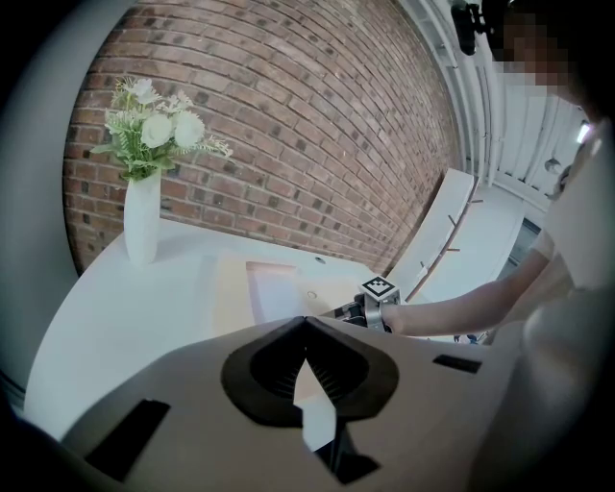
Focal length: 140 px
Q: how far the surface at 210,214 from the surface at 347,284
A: Approximately 23.2 inches.
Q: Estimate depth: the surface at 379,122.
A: Approximately 21.0 inches.
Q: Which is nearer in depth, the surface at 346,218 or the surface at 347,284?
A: The surface at 347,284.
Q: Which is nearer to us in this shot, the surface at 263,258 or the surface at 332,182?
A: The surface at 263,258.
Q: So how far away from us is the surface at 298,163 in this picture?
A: Approximately 19.7 inches.
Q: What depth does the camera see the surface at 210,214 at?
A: Approximately 17.7 inches.
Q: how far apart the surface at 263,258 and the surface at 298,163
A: Approximately 14.8 inches.
